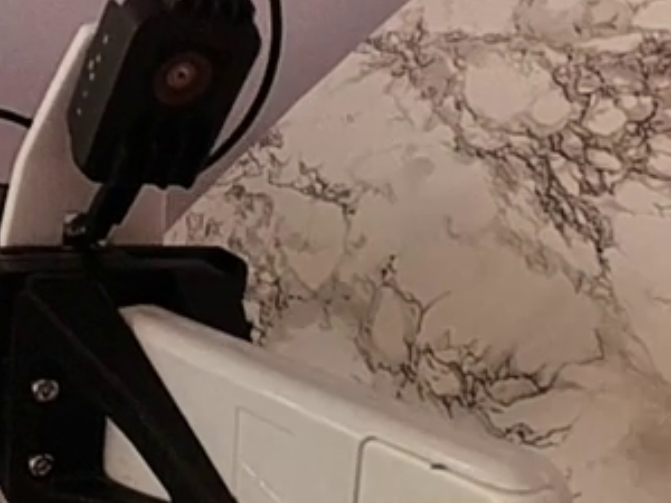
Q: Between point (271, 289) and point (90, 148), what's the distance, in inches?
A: Approx. 12.9 inches
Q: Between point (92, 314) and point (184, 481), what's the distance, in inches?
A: Approx. 1.9 inches
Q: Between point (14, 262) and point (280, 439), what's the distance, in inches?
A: Approx. 3.6 inches
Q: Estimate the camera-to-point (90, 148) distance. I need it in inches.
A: Approx. 7.1 inches
